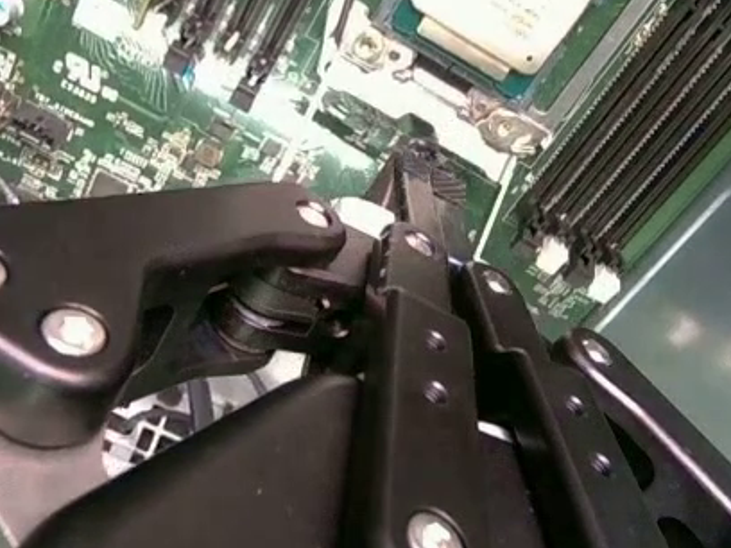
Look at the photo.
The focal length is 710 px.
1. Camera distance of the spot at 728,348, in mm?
About 188 mm
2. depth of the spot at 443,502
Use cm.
About 7.1 cm
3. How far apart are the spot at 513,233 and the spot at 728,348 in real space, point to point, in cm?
About 7.3 cm
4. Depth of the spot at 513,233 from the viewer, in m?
About 0.233 m
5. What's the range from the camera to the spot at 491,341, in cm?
About 11.2 cm
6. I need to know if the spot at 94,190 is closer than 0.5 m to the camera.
Yes
